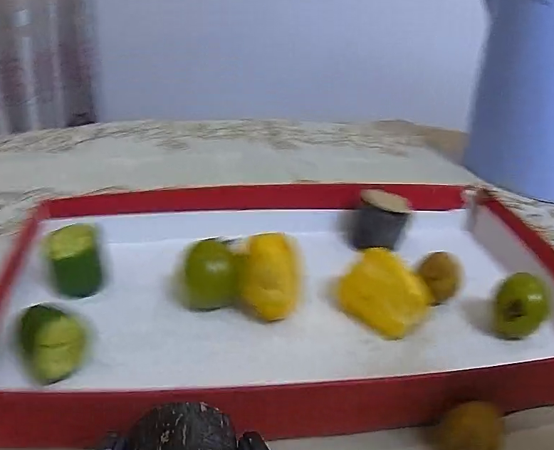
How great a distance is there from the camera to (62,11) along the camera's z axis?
1.214 metres

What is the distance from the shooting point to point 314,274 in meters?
0.319

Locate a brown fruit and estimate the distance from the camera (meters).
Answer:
[440,276], 0.290 meters

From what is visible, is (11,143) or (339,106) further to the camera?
(339,106)

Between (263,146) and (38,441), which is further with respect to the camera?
(263,146)

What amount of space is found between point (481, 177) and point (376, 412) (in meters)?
0.405

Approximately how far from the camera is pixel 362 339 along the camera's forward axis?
264 millimetres

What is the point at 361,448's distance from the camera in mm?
199

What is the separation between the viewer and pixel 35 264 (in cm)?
29.5

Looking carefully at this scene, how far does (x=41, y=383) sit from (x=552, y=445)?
0.772ft

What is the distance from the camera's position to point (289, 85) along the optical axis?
1.217 metres

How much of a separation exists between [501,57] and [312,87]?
0.737m

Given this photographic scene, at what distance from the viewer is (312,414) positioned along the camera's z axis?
0.191 meters

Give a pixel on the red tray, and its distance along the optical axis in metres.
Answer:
[299, 409], 0.188 metres

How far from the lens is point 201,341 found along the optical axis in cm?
25.2

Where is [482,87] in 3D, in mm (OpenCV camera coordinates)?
(222, -152, 531)

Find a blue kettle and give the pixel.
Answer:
(550, 89)

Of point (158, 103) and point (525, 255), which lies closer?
point (525, 255)

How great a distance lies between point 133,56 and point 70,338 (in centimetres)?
119.9

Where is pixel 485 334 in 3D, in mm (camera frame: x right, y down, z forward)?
(118, 56, 277)
